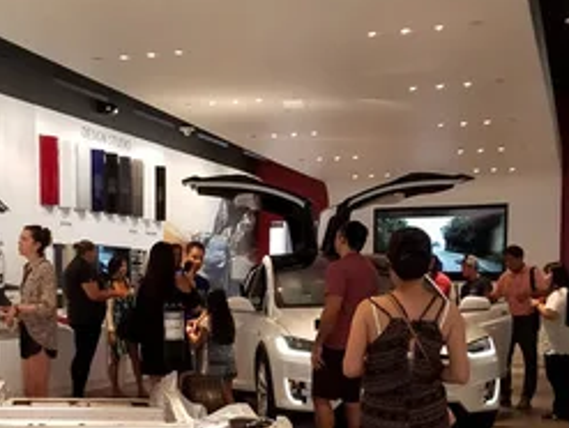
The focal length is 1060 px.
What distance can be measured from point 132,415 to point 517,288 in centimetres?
734

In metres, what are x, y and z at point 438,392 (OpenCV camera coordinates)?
(0.59, 0.69, 4.09)

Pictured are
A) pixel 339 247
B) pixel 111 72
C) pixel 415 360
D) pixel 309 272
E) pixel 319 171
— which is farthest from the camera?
pixel 319 171

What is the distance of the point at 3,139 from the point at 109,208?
2.73m

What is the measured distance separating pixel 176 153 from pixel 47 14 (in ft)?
24.2

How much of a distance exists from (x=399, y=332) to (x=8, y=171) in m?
7.88

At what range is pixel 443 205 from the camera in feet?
81.7

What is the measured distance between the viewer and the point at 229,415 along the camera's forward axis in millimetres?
3775

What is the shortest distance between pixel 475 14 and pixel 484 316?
2584 mm

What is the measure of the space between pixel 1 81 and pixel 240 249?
10.4 metres

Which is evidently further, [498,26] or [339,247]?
[498,26]

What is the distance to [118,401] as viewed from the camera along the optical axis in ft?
15.4

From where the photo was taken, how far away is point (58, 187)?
12.1 m

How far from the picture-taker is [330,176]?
77.2 feet

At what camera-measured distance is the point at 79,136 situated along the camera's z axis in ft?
42.1

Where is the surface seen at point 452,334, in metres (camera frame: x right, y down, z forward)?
(0.64, 0.46, 4.09)

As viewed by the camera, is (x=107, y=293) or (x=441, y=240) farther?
(x=441, y=240)

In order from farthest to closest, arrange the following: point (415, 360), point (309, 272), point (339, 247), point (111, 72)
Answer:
point (111, 72) → point (309, 272) → point (339, 247) → point (415, 360)

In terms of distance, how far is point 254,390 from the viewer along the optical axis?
8.98 meters

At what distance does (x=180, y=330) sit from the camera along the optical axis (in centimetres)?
709

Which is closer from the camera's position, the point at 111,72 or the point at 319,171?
the point at 111,72

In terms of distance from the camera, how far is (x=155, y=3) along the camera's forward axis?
344 inches

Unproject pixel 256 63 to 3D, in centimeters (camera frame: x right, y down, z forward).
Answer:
(-30, -153, 1098)
